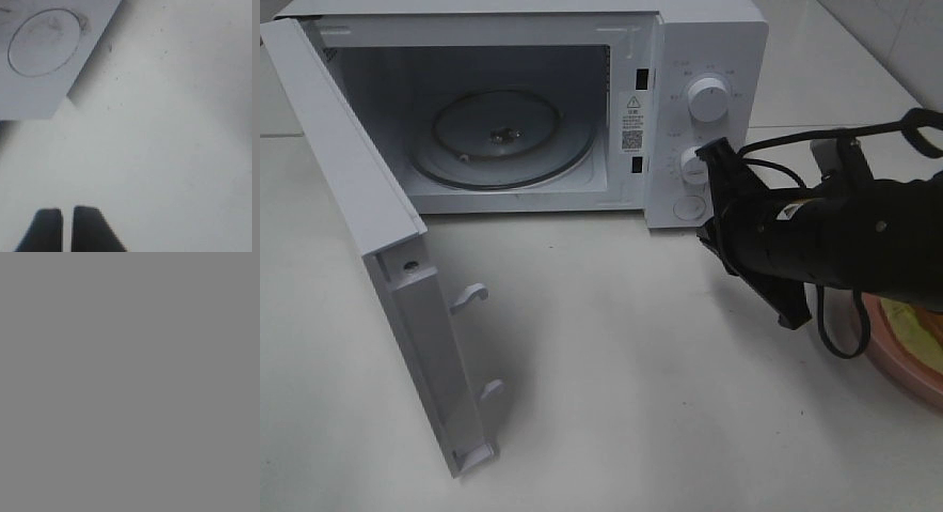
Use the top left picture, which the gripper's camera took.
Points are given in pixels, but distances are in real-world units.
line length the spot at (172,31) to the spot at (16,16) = 7.1cm
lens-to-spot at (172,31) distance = 21.3cm
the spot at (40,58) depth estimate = 20.4cm
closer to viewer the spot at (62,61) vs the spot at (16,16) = The spot at (16,16)
